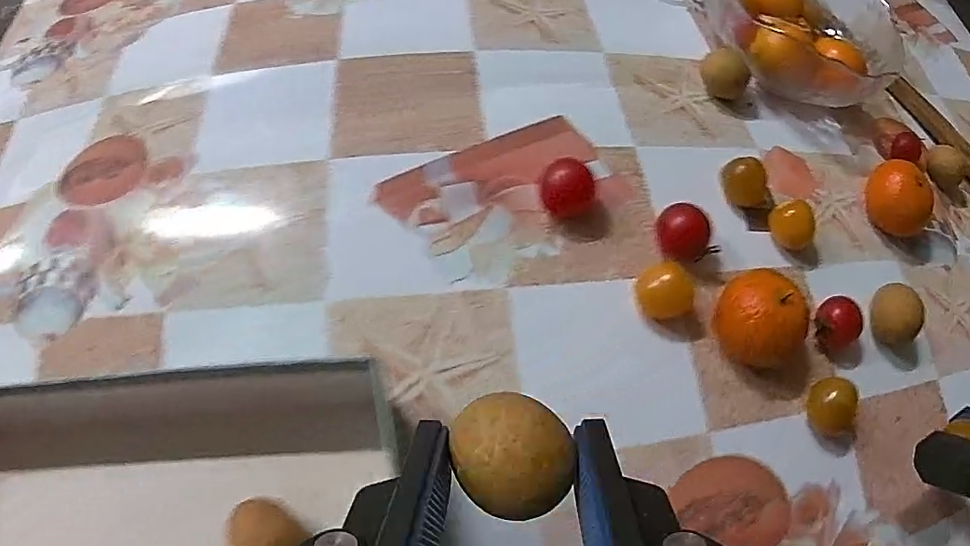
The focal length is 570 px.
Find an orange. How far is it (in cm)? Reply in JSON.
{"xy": [762, 314], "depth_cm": 18.6}
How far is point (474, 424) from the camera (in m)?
0.11
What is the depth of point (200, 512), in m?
0.16
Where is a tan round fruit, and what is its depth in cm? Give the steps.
Position in the image: (508, 444)
Endpoints: (464, 408), (558, 502)
Span in the image = √((558 − 464)² + (502 − 408)²) = 133 px
True span ≈ 2.6 cm
Depth = focal length × true span ÷ span in the image = 570 × 2.6 ÷ 133 = 11.1 cm
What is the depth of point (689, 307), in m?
0.20
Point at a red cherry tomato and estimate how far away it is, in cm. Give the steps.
Position in the image: (684, 230)
Endpoints: (683, 202), (683, 260)
Span in the image = 260 − 202 = 58 px
True span ≈ 2.2 cm
Depth = focal length × true span ÷ span in the image = 570 × 2.2 ÷ 58 = 21.6 cm
